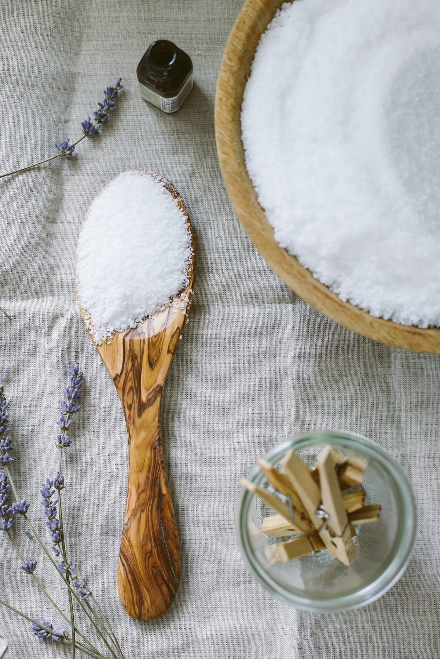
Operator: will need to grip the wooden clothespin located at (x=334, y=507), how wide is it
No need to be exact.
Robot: 1 cm
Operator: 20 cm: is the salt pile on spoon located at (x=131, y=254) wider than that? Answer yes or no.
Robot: no
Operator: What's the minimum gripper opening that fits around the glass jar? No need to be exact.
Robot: 9 cm
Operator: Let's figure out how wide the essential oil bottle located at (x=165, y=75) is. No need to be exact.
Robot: 3 cm
